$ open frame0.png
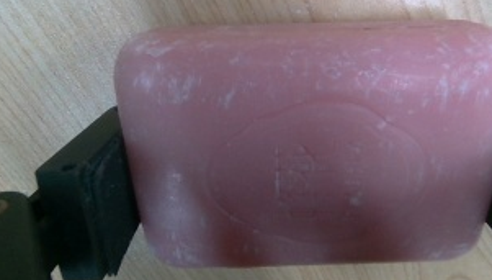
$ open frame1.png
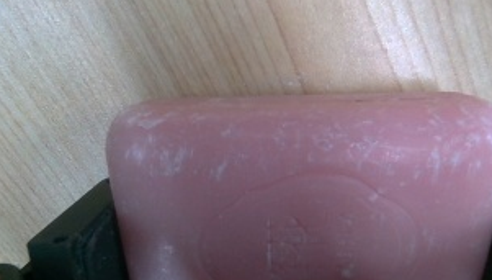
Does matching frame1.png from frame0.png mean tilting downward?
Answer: no
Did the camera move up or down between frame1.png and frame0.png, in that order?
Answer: down
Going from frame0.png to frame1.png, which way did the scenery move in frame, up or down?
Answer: down
